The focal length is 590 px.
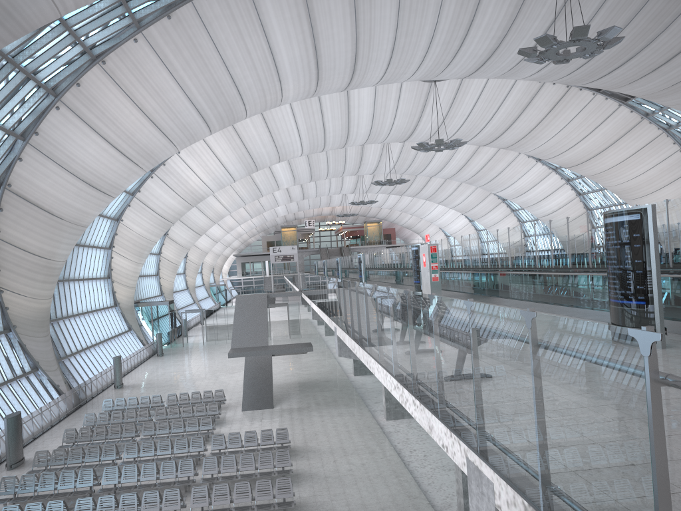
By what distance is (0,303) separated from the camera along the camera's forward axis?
27.3 m

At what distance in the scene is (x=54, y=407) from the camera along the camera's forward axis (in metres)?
26.9

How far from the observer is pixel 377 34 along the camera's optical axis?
28.0m

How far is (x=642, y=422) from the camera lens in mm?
2149

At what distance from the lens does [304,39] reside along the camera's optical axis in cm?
2704

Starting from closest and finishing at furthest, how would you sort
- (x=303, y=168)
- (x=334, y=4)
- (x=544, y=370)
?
(x=544, y=370)
(x=334, y=4)
(x=303, y=168)

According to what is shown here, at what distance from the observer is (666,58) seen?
103 feet

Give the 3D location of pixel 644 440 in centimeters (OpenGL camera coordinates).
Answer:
(111, -67, -214)

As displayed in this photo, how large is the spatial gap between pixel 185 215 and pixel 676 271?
5648 centimetres

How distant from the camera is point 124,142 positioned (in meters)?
27.6

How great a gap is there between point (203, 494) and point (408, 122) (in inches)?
1474

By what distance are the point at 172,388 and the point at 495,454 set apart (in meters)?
31.9

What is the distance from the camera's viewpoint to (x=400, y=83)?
43.0 metres

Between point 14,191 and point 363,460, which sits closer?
point 363,460

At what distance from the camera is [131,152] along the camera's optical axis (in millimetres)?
28462

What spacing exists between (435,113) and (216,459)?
117 feet

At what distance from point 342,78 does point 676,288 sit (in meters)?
25.2

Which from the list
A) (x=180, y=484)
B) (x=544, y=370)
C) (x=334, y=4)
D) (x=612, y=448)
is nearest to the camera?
(x=612, y=448)

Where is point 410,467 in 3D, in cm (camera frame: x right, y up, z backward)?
(218, -659, -1834)

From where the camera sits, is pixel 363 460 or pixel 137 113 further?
pixel 137 113

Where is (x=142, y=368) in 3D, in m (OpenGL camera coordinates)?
(-13.79, -7.86, -41.10)

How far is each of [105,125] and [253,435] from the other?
15.4 metres

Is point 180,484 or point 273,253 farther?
point 273,253
